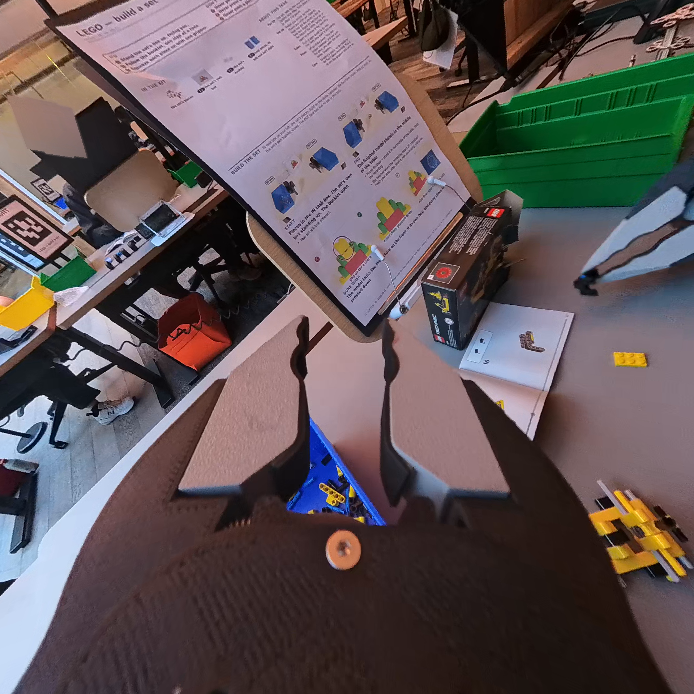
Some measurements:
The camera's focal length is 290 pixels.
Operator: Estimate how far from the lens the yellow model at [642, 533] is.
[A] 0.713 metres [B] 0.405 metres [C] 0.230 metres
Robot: [C] 0.230 metres
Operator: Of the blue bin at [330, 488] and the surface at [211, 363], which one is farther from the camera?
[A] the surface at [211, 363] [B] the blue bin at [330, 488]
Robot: [A] the surface at [211, 363]
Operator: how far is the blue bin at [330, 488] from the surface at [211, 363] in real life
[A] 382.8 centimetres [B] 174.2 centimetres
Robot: [B] 174.2 centimetres
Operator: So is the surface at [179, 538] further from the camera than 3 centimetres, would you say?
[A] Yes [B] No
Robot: [A] Yes
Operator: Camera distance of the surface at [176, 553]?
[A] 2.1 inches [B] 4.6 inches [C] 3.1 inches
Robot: [A] 2.1 inches
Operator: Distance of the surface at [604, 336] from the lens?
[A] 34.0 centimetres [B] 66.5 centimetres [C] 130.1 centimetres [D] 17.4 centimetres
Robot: [A] 34.0 centimetres
